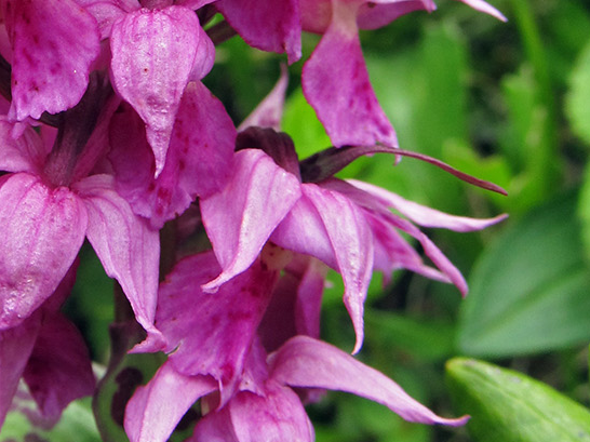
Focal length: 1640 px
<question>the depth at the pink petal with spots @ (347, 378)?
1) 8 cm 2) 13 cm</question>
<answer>2) 13 cm</answer>
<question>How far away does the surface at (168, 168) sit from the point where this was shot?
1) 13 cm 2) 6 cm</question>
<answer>1) 13 cm</answer>
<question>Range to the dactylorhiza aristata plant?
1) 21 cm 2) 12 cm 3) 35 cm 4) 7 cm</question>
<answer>2) 12 cm</answer>
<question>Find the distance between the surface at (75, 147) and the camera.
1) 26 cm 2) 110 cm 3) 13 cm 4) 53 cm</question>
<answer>3) 13 cm</answer>
